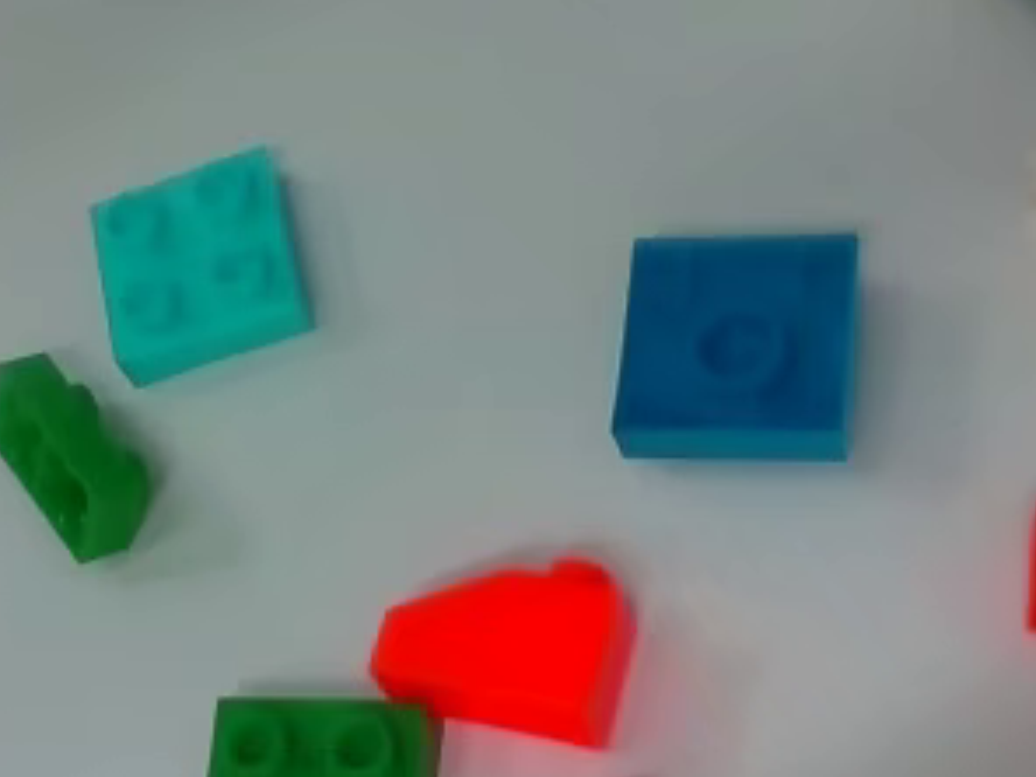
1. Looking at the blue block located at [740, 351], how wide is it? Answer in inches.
Approx. 1.3 inches.
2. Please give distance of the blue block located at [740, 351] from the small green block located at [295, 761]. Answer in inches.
Approx. 3.4 inches.
